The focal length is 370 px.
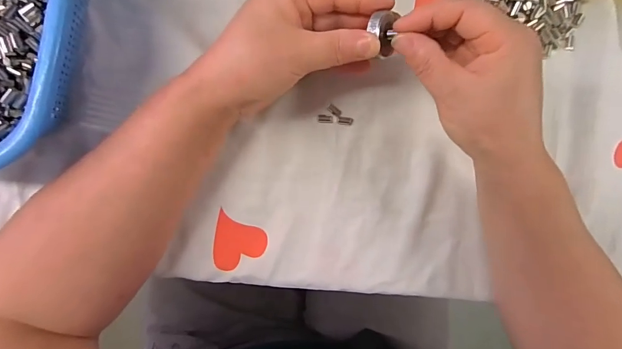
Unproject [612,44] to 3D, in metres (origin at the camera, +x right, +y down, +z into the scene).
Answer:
(0.247, -0.108, 0.314)

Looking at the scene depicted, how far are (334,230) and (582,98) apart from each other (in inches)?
9.17

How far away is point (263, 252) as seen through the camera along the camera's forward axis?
0.959 ft

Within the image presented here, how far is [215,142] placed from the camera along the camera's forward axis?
0.829 ft

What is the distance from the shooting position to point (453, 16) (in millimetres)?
211

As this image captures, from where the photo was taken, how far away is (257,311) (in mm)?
458

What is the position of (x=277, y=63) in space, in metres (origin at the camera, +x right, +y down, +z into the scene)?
(-0.020, -0.067, 0.218)

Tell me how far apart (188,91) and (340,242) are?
167mm

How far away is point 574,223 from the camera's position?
10.02 inches

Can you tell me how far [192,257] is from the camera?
0.284 metres

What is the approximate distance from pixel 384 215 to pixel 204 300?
0.248m

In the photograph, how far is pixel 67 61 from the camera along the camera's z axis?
0.231 metres

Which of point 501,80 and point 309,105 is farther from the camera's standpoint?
point 309,105

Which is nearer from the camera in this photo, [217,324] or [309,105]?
[309,105]

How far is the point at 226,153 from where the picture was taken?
0.280 m

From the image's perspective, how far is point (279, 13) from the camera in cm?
21.9

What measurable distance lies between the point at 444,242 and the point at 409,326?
0.205 metres

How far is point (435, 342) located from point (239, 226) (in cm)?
33.4

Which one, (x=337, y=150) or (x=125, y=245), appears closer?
(x=125, y=245)

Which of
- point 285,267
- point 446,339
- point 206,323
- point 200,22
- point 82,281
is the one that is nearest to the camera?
point 82,281

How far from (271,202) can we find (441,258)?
0.152 meters

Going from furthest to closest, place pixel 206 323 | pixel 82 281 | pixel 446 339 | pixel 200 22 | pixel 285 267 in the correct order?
pixel 446 339 > pixel 206 323 > pixel 285 267 > pixel 200 22 > pixel 82 281

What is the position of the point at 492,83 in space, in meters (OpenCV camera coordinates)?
(0.103, -0.052, 0.214)
